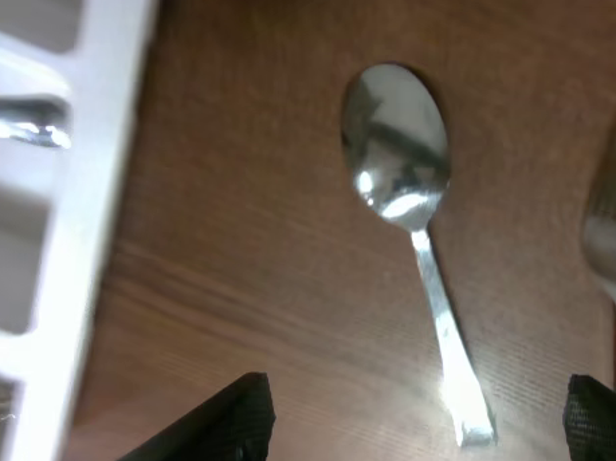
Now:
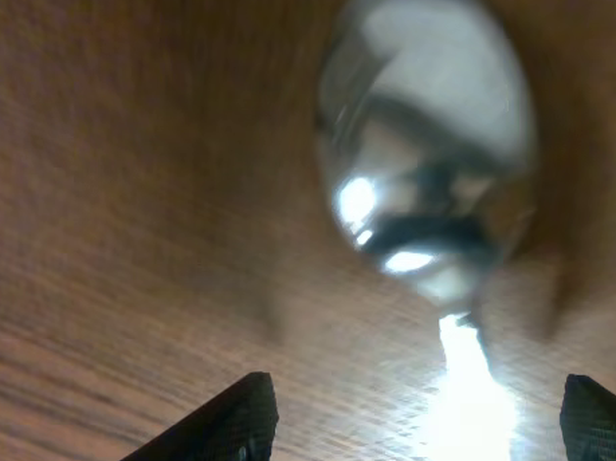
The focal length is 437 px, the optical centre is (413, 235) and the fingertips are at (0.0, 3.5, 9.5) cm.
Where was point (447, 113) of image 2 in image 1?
[408, 133]
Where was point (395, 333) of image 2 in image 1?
[391, 255]
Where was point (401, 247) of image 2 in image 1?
[389, 205]
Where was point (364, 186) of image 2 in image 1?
[369, 175]
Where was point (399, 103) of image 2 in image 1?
[384, 129]
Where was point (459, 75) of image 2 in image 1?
[412, 114]
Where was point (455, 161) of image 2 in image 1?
[415, 157]
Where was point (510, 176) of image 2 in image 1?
[441, 166]
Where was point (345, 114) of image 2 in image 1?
[357, 136]
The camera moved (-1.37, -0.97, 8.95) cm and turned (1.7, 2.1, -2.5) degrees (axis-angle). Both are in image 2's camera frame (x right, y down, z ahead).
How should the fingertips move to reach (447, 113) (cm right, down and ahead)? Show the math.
Same point in image 1: (408, 133)
Lens distortion: small
With the camera's turn undone = (408, 133) rotated by (-1.7, -2.1, 2.5) degrees = (396, 146)
Parallax in x = 396 - 447 = -51 px
Pixels from centre = 396 - 413 = -17 px
Depth = (focal length · move right - pixels from centre · move ahead) / parallax = (437 · (-1.37) - (-17) · 8.95) / (-51) = (-598.69 - (-152.15)) / (-51) = -446.54 / (-51) = 8.8 cm
Right of the camera = (x - centre x) · depth / focal length = (447 - 413) · 8.8 / 437 = 0.7 cm
Down from the camera = (y - centre y) · depth / focal length = (113 - 235) · 8.8 / 437 = -2.5 cm
Offset = (right, down, depth) - fingertips = (0.7, -2.5, 8.8) - (0.0, 3.5, 9.5) = (0.7, -6.0, -0.7) cm
Between the fingers? no
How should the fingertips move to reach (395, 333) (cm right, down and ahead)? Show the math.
Same point in image 1: (391, 255)
Lens distortion: small
With the camera's turn undone = (391, 255) rotated by (-1.7, -2.1, 2.5) degrees = (374, 267)
Parallax in y = 267 - 333 = -66 px
Pixels from centre = 267 - 235 = 32 px
Depth = (focal length · move down - pixels from centre · move ahead) / parallax = (437 · (-0.97) - 32 · 8.95) / (-66) = (-423.89 - 286.4) / (-66) = -710.29 / (-66) = 10.8 cm
Right of the camera = (x - centre x) · depth / focal length = (395 - 413) · 10.8 / 437 = -0.4 cm
Down from the camera = (y - centre y) · depth / focal length = (333 - 235) · 10.8 / 437 = 2.4 cm
Offset = (right, down, depth) - fingertips = (-0.4, 2.4, 10.8) - (0.0, 3.5, 9.5) = (-0.4, -1.1, 1.3) cm
Between the fingers? no
